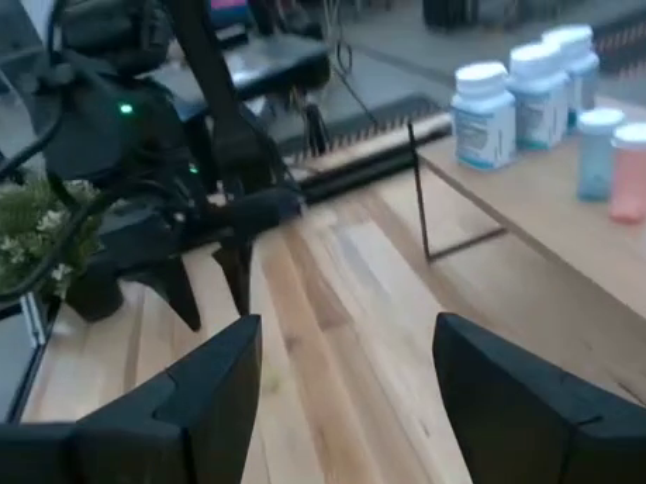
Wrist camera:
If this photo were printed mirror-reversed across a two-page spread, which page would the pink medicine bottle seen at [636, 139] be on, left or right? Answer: left
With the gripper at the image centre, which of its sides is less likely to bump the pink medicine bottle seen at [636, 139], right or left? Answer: left
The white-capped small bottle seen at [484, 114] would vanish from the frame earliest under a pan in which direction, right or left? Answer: left
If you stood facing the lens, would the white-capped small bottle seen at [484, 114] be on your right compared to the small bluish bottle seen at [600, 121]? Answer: yes
